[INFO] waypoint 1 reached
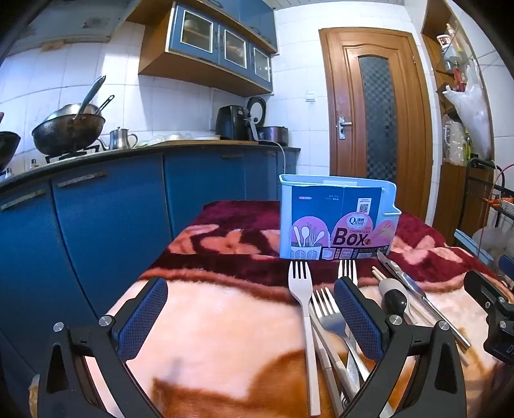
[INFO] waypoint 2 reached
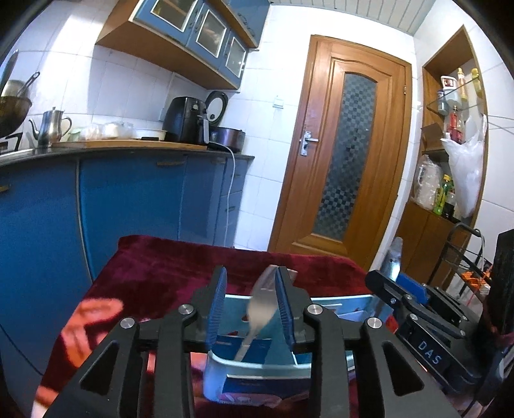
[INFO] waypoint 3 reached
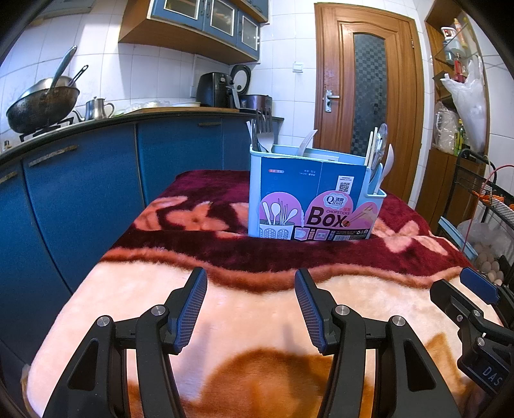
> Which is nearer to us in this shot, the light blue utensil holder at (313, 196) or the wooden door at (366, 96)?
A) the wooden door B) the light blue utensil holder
B
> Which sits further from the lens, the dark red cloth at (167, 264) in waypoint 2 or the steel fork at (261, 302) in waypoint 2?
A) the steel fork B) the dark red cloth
B
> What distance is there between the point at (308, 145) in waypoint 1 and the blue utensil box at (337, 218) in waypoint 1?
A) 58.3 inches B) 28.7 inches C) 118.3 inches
A
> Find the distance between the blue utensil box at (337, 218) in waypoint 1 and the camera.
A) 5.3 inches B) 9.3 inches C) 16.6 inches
B
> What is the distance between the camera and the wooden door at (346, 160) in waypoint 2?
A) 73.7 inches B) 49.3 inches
B
